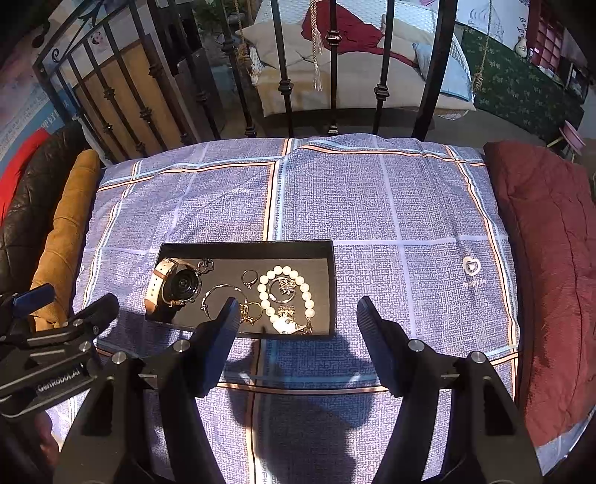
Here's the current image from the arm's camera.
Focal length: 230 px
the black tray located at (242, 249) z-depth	24.4 cm.
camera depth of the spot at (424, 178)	29.5 cm.
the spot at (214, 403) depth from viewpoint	18.5 cm.
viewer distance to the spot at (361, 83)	78.0 cm.
